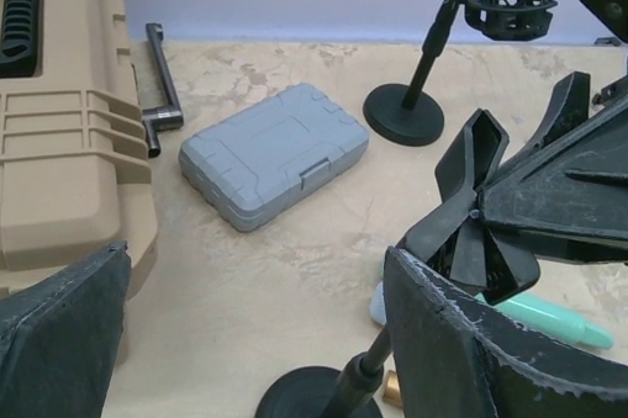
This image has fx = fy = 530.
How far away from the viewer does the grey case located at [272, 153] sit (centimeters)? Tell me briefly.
In this image, the depth of the grey case located at [272, 153] is roughly 56.6 cm.
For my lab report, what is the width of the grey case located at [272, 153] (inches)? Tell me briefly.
Side to side, the width of the grey case located at [272, 153] is about 4.8 in.
